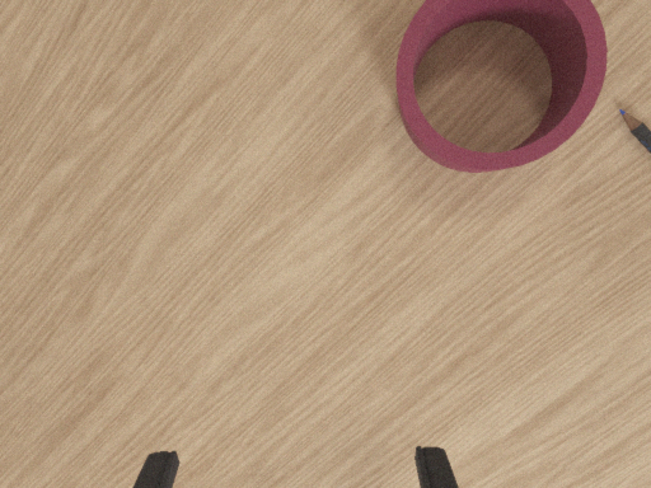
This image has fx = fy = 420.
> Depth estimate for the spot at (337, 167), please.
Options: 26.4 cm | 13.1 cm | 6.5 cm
26.4 cm
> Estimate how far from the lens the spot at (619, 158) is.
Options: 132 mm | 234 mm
234 mm
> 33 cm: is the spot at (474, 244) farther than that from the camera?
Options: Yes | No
No
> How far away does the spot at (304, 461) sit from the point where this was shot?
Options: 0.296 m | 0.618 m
0.296 m
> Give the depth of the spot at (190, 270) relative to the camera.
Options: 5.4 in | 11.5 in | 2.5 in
11.5 in
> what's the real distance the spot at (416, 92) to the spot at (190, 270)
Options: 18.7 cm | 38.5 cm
18.7 cm
